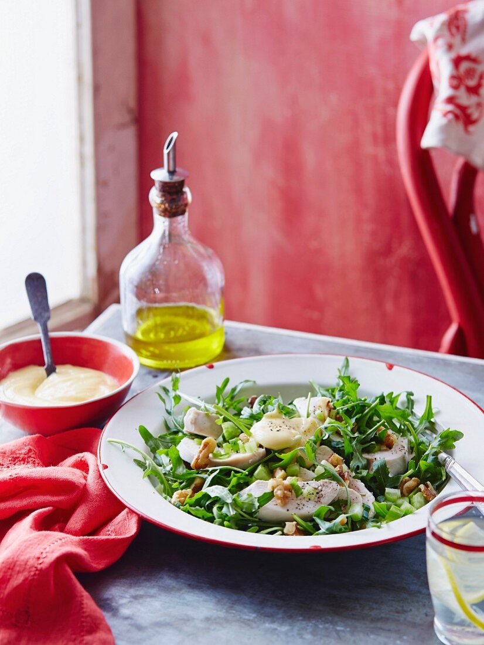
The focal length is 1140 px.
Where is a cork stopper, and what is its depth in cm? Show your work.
Location: (169, 183)
Endpoints: (169, 217), (172, 132)
Size in pixels = √((172 − 169)² + (217 − 132)²) = 85 px
Physical size ≈ 7.4 cm
Distance = focal length × physical size / size in pixels = 1140 × 7.4 / 85 = 99.2 cm
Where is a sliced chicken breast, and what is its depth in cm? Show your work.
Location: (295, 502)
Endpoints: (240, 494), (337, 494)
Size in pixels = 337 − 240 = 97 px
Physical size ≈ 6.7 cm
Distance = focal length × physical size / size in pixels = 1140 × 6.7 / 97 = 78.7 cm
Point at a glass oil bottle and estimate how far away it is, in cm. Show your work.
Location: (171, 281)
Endpoints: (167, 138), (175, 368)
Size in pixels = √((175 − 167)² + (368 − 138)²) = 230 px
Physical size ≈ 21.1 cm
Distance = focal length × physical size / size in pixels = 1140 × 21.1 / 230 = 104.6 cm
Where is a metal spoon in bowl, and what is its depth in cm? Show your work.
Location: (40, 315)
Endpoints: (33, 273), (50, 375)
Size in pixels = √((50 − 33)² + (375 − 273)²) = 103 px
Physical size ≈ 9.0 cm
Distance = focal length × physical size / size in pixels = 1140 × 9.0 / 103 = 99.6 cm
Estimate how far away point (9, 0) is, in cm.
135.3
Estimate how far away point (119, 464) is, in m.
0.847
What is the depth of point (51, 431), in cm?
91.9
